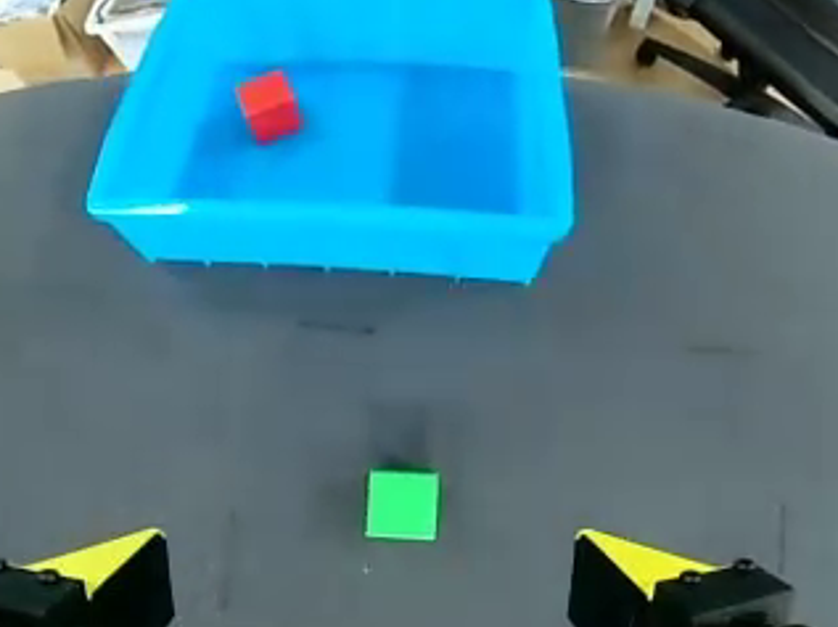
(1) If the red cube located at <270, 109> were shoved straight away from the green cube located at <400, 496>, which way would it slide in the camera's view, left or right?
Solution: left
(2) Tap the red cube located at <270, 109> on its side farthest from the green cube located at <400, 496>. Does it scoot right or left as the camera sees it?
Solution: right
